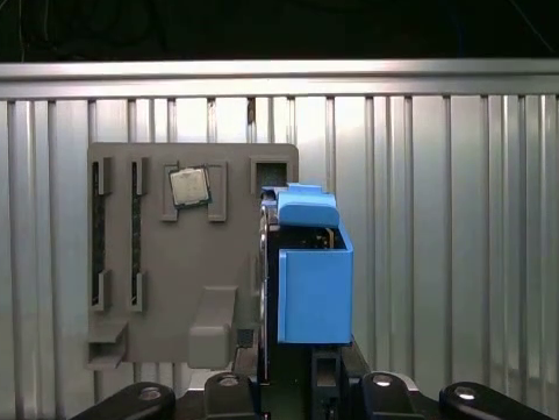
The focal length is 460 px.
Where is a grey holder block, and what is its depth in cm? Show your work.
Position in the image: (213, 329)
Endpoints: (192, 326), (234, 328)
Span in the image = sqrt((234 - 192)**2 + (328 - 326)**2) = 42 px
Physical span ~ 3.0 cm
Depth = focal length * physical span / span in the image = 460 * 3.0 / 42 = 32.9 cm
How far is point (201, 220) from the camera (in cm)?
45.3
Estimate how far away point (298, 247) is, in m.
0.124
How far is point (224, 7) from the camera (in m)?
1.253
